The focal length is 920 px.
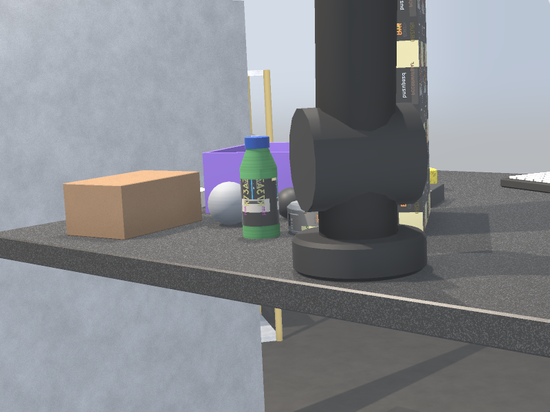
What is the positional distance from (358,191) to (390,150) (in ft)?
0.159

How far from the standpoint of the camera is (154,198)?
1.172 metres

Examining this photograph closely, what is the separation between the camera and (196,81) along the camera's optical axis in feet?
6.347

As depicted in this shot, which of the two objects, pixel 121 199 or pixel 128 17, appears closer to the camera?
pixel 121 199

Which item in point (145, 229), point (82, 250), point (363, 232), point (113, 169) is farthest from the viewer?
point (113, 169)

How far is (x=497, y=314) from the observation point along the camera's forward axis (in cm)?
72.1

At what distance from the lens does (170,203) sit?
3.932 feet

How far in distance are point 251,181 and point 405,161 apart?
27.8 centimetres

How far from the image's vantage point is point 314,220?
1091 millimetres

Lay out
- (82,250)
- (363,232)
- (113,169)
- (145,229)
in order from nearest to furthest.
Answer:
(363,232), (82,250), (145,229), (113,169)

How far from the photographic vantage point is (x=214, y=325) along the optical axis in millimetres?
2017

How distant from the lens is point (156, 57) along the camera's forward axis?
184.9cm

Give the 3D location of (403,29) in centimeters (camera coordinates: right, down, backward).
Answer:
(14.4, -19.8, -103.0)

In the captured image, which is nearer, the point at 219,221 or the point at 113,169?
the point at 219,221

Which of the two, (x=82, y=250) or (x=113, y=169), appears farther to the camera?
(x=113, y=169)

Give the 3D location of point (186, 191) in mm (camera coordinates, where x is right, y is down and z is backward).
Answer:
(-118, -20, -1225)

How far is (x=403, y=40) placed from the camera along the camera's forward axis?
1031 millimetres

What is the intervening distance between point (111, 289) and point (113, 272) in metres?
0.770

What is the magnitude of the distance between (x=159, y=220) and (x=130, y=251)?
0.444 ft

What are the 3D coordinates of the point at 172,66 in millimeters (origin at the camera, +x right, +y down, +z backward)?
(-210, -286, -1881)

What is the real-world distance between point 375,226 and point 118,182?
1.368ft

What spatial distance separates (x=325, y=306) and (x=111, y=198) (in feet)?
1.305

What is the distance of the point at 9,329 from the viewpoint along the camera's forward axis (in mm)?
1637
